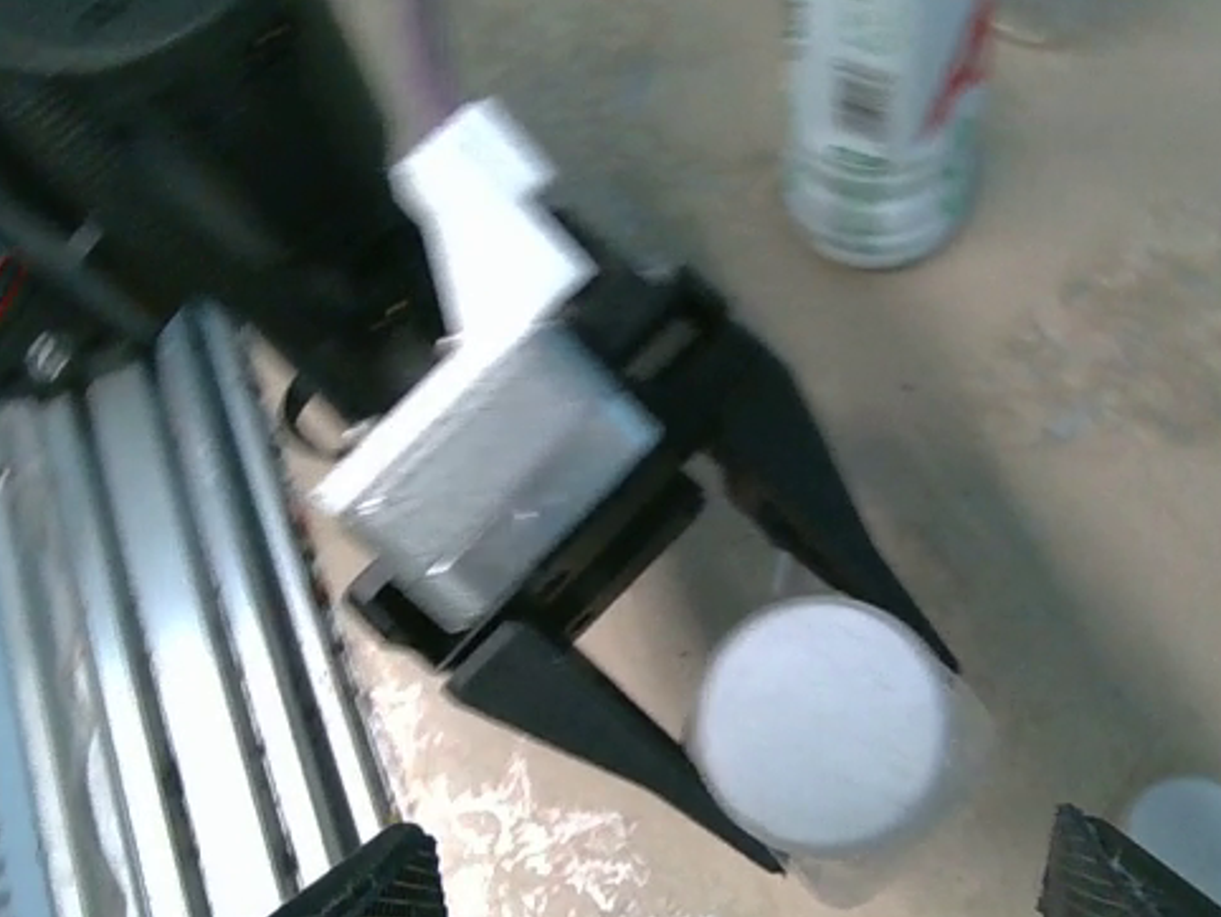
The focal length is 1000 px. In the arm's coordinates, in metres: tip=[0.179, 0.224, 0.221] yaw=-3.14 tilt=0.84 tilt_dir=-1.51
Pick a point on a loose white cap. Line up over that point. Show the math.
Loose white cap: at (1196, 839)
Spot straight below the gripper: (794, 894)
Offset right in the picture ≈ 0.117 m
Offset up in the picture ≈ 0.015 m
Picture right, in the arm's axes = (cos(yaw), sin(yaw)) = (cos(-3.14), sin(-3.14)) = (-1.000, -0.002)
Picture up, in the arm's axes = (-sin(yaw), cos(yaw)) = (0.002, -1.000)
Move = offset right * picture right + offset up * picture up = 0.117 * (-1.000, -0.002) + 0.015 * (0.002, -1.000) = (-0.117, -0.015) m
New position = tip + move = (0.179, 0.224) + (-0.117, -0.015) = (0.062, 0.209) m
Distance to move = sqrt((-0.117)^2 + (-0.015)^2) = 0.118 m
Lined up already (within 0.02 m)? 0.118 >= 0.02, so no
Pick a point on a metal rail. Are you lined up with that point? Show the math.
Metal rail: at (94, 771)
Spot straight below the gripper: (794, 894)
Offset right in the picture ≈ -0.236 m
Offset up in the picture ≈ 0.039 m
Picture right, in the arm's axes = (cos(yaw), sin(yaw)) = (cos(-3.14), sin(-3.14)) = (-1.000, -0.002)
Picture up, in the arm's axes = (-sin(yaw), cos(yaw)) = (0.002, -1.000)
Move = offset right * picture right + offset up * picture up = -0.236 * (-1.000, -0.002) + 0.039 * (0.002, -1.000) = (0.236, -0.039) m
New position = tip + move = (0.179, 0.224) + (0.236, -0.039) = (0.415, 0.185) m
Distance to move = sqrt(0.236^2 + (-0.039)^2) = 0.239 m
Lined up (within 0.02 m)? 0.239 >= 0.02, so no
